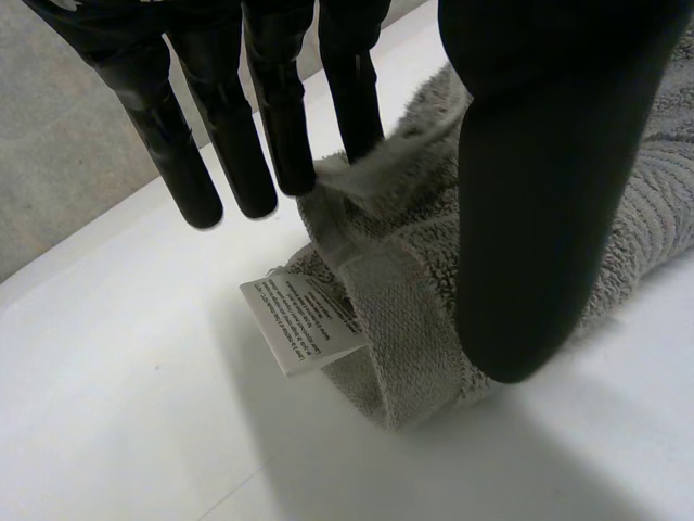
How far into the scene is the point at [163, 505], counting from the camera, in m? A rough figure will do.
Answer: 0.16
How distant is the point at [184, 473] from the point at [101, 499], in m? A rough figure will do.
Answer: 0.04
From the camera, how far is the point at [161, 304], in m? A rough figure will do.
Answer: 0.28
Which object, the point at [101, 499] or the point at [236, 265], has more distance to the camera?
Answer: point at [236, 265]
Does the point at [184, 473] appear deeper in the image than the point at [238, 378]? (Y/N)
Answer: N
